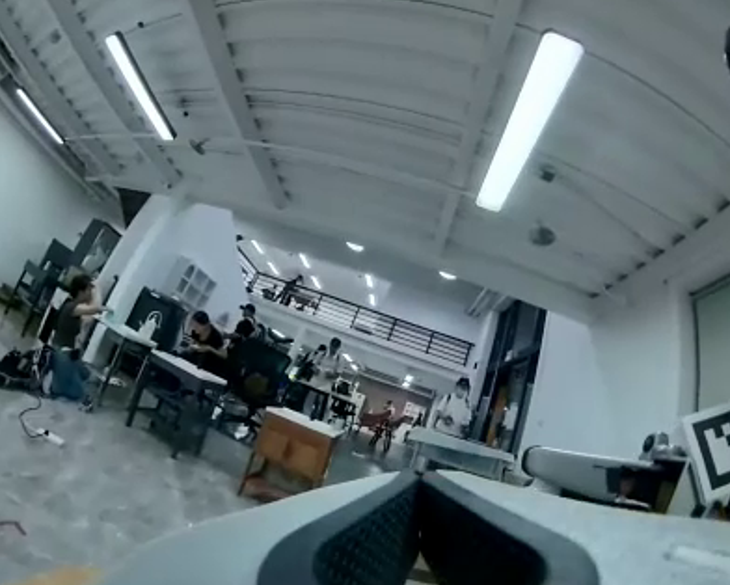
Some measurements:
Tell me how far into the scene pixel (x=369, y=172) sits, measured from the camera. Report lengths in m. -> 2.45 m
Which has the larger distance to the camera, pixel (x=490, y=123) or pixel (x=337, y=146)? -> pixel (x=337, y=146)
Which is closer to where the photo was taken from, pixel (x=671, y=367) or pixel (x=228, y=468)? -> pixel (x=671, y=367)
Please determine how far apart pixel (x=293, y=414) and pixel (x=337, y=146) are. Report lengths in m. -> 2.40 m
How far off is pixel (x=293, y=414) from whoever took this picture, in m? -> 2.40 m
